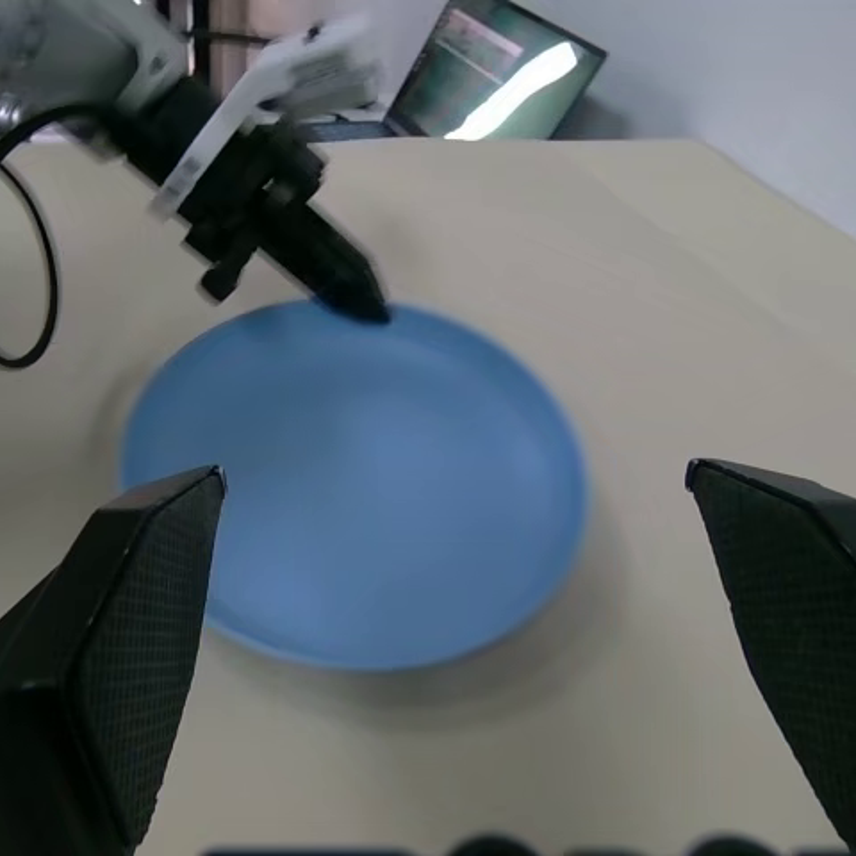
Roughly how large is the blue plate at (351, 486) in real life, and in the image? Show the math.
Actual size ≈ 19.1 cm
Opposite edges: (123, 478), (584, 496)
Apparent size = √((584 - 123)² + (496 - 478)²) = 461 px
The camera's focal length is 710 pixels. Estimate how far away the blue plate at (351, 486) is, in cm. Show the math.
Depth = focal length × actual size / apparent size = 710 × 19.1 / 461 = 29.4 cm
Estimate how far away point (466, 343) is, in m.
0.357
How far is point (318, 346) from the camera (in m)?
0.344
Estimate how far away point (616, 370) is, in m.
0.401
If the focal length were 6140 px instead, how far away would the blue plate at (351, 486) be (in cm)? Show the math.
Depth = focal length × actual size / apparent size = 6140 × 19.1 / 461 = 254.4 cm
